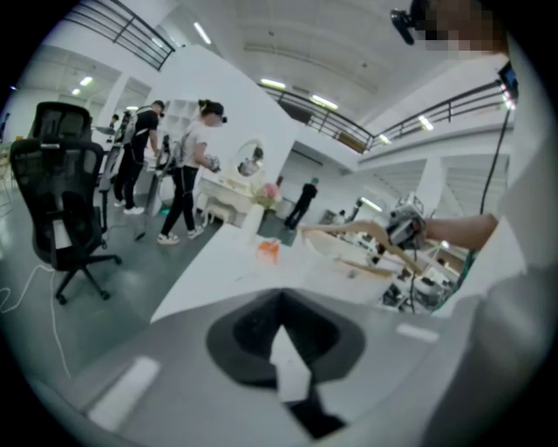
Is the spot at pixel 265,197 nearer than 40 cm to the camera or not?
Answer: no
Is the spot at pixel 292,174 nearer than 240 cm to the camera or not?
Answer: no
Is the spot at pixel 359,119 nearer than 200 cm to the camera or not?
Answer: no
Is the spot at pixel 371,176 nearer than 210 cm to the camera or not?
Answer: no
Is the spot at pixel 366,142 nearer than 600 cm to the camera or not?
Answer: yes
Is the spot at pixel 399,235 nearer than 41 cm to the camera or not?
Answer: yes
